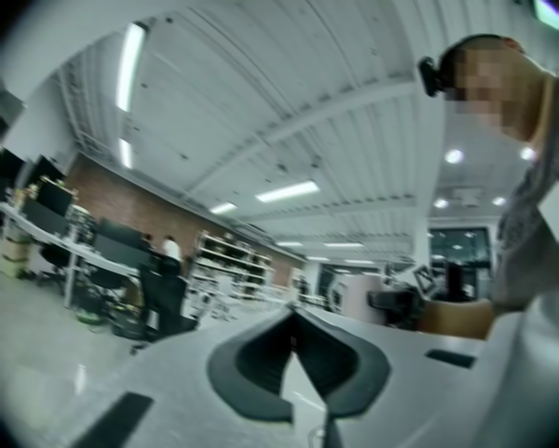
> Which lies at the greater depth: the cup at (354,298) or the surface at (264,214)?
the surface at (264,214)
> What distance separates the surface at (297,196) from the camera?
approx. 3.17 metres
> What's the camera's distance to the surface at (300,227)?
approx. 4.57 metres
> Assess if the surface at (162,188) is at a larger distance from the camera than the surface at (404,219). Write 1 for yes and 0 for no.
1
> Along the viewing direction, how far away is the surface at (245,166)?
approx. 2.63 metres
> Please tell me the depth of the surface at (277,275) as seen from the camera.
approx. 5.06 metres
